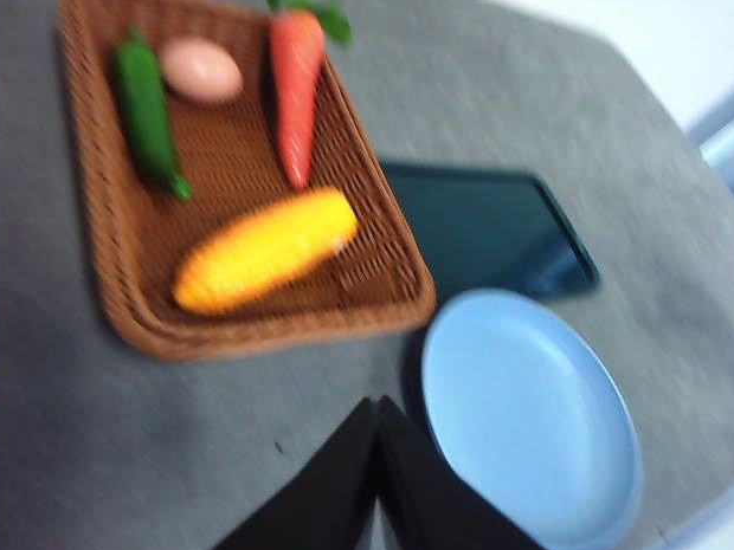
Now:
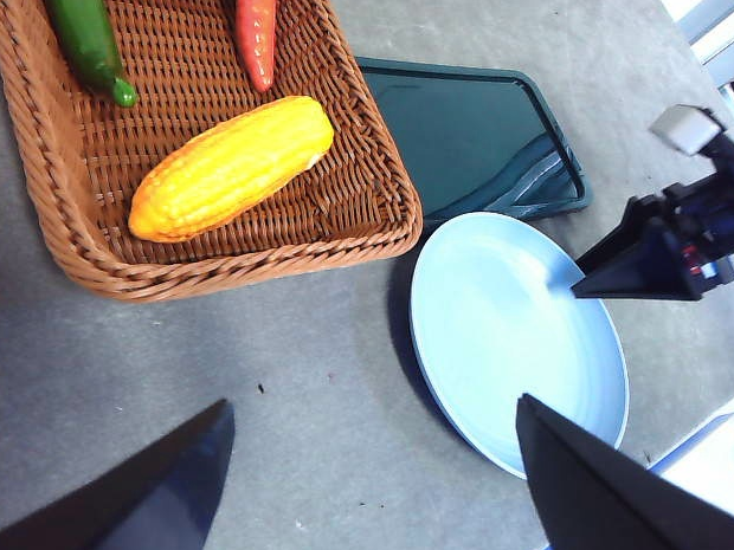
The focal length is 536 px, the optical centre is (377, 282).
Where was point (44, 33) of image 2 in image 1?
[118, 141]
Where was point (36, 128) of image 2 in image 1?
[107, 215]
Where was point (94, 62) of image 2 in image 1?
[157, 163]
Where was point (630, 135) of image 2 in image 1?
[639, 228]
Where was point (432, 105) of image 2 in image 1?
[447, 199]
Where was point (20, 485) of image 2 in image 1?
[60, 525]
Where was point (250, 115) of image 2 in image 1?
[285, 208]
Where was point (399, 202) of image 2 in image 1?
[412, 282]
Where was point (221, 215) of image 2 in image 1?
[255, 291]
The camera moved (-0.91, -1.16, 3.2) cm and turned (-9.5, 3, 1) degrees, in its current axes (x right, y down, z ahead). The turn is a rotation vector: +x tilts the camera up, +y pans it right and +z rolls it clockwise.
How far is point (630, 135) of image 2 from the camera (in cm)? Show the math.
In image 1: (639, 228)
Lens distortion: small
Corrected for the turn = (639, 228) rotated by (9.5, -3, -1) degrees = (611, 134)
Parallax in x = 611 - 630 = -19 px
Pixels from centre = 611 - 377 = 234 px
Depth = (focal length · move right - pixels from centre · move ahead) / parallax = (536 · (-0.91) - 234 · 3.2) / (-19) = (-487.76 - 748.8) / (-19) = -1236.56 / (-19) = 65.1 cm
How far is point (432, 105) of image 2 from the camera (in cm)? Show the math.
In image 1: (447, 199)
Lens distortion: small
Corrected for the turn = (447, 199) rotated by (9.5, -3, -1) degrees = (419, 104)
Parallax in x = 419 - 432 = -13 px
Pixels from centre = 419 - 377 = 42 px
Depth = (focal length · move right - pixels from centre · move ahead) / parallax = (536 · (-0.91) - 42 · 3.2) / (-13) = (-487.76 - 134.4) / (-13) = -622.16 / (-13) = 47.9 cm
